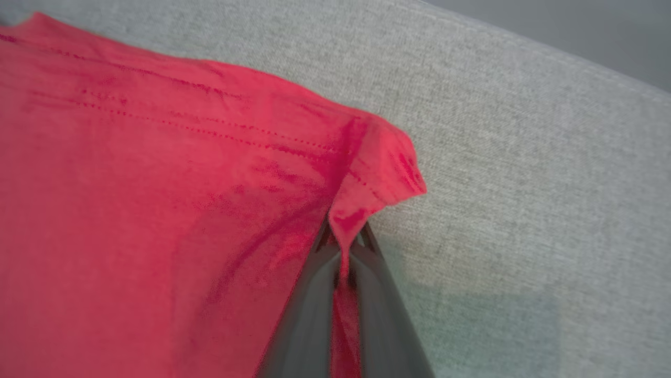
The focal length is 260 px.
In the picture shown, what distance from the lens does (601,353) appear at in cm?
8.4

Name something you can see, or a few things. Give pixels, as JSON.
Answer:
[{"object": "dark grey band", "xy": [550, 32]}]
